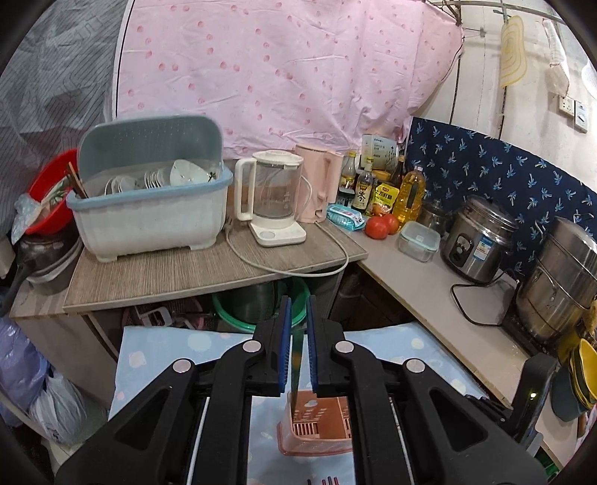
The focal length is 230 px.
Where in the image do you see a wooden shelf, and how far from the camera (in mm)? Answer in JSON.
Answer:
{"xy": [209, 268], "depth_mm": 485}

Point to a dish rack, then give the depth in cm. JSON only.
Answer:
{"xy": [149, 216], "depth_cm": 40.5}

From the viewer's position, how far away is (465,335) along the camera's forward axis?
42.9cm

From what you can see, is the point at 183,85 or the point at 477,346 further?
the point at 183,85

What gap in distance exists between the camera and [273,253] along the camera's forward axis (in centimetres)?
57.6

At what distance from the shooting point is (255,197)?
1.984ft

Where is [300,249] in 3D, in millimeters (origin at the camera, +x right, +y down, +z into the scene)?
(3, 20, 612)

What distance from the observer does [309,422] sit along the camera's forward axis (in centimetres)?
26.7

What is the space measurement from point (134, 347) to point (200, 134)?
0.530 meters

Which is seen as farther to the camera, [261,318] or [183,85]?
[261,318]

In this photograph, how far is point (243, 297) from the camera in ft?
2.305

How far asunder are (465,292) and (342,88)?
86.0cm

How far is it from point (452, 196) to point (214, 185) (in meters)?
1.033

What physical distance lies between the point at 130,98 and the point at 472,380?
1.150 metres

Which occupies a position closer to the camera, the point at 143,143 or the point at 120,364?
the point at 120,364

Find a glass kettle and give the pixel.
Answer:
(272, 197)

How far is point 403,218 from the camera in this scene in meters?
0.852

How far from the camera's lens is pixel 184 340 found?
0.376 meters

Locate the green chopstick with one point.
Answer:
(297, 358)

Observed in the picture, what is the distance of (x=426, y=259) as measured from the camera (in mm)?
695

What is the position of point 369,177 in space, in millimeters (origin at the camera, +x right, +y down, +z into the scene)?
(300, -278, 921)
